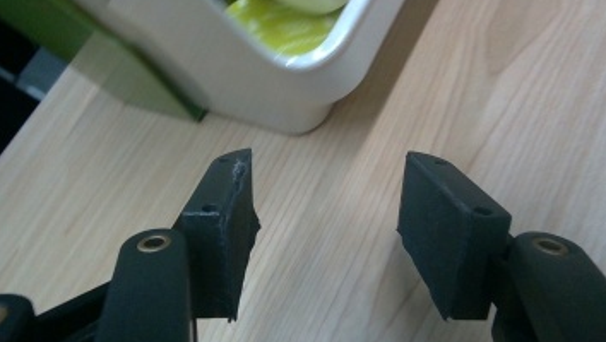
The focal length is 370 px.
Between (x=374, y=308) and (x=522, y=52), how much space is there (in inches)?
4.33

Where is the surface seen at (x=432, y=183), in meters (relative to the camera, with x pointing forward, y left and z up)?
(0.087, -0.030, -0.003)

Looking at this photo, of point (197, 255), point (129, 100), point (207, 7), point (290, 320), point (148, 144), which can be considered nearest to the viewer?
point (197, 255)

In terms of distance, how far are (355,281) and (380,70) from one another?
0.317 feet

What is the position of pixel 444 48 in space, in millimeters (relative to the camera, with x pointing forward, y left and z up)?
(161, -61, 53)

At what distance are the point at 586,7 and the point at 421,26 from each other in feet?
0.200

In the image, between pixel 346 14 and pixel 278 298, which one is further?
pixel 278 298

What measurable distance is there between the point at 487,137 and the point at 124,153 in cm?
23.5

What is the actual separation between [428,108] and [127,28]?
12.7 centimetres

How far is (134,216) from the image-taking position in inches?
8.72

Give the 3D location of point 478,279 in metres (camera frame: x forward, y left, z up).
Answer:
(0.076, -0.036, -0.022)

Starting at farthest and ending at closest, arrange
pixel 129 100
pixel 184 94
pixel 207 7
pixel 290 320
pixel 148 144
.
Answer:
pixel 129 100, pixel 148 144, pixel 184 94, pixel 290 320, pixel 207 7

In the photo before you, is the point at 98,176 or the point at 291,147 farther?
the point at 98,176

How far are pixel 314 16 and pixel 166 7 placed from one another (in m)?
0.096

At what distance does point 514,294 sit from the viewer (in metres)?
0.069

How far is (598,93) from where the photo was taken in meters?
0.121

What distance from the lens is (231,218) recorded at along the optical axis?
0.256 feet

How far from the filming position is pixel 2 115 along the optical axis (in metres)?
1.428

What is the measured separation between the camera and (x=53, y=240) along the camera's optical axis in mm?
259

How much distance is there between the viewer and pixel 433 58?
161 mm

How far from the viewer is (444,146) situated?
0.458ft

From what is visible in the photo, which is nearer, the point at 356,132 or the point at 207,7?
the point at 207,7

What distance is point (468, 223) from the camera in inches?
2.86
